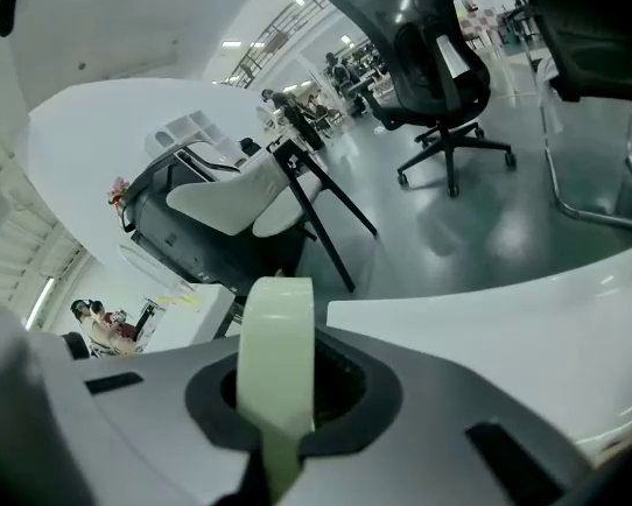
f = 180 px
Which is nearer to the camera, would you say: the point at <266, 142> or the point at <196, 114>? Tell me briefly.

The point at <196, 114>, it seems.

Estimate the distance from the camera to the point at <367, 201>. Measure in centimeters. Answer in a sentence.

It's 116 centimeters away.

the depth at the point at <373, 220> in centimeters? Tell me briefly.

Roughly 100 centimeters from the viewpoint.

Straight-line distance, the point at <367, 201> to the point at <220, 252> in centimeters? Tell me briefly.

Around 98 centimeters.

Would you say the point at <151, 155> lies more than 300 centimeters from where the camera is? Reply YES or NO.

NO

